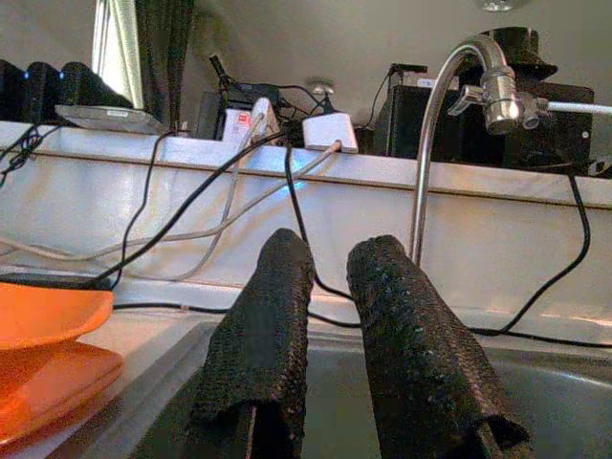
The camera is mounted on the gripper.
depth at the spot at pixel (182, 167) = 53.6 cm
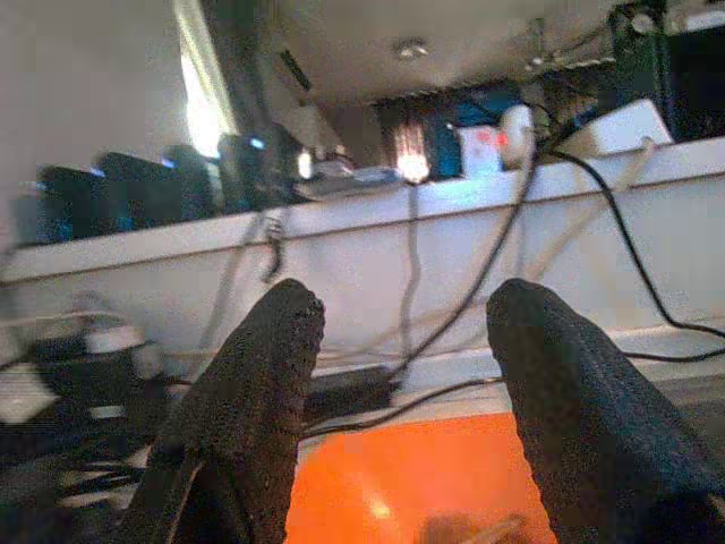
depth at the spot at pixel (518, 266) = 51.1 cm
